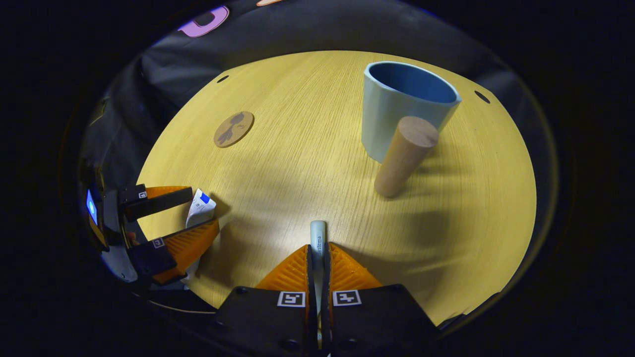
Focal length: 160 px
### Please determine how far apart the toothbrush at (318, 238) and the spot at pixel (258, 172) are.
around 112 mm

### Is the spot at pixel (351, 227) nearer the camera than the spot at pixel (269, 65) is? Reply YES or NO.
YES

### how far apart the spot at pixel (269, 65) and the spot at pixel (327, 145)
around 394 mm

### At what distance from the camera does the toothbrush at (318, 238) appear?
around 136 mm

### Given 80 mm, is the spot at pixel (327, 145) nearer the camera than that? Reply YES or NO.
NO

